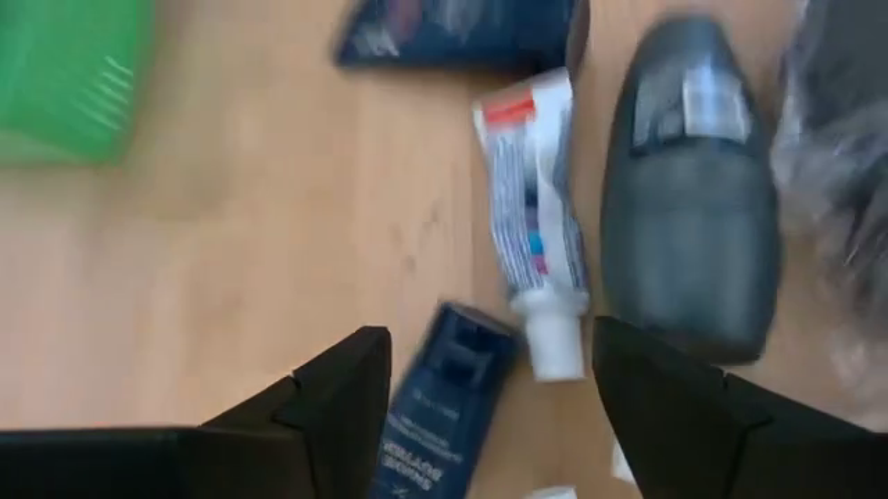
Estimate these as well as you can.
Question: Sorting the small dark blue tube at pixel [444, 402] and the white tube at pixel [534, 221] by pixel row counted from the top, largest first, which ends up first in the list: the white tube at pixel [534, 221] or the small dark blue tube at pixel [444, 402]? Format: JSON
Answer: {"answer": "the small dark blue tube"}

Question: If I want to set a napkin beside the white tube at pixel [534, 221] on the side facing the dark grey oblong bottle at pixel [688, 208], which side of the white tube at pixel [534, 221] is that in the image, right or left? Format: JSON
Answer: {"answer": "right"}

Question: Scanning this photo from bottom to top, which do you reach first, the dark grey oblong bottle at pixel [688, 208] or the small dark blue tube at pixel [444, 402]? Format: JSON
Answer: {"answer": "the small dark blue tube"}

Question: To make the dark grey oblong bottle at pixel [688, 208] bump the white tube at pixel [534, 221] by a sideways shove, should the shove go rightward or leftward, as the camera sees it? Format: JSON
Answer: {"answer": "leftward"}

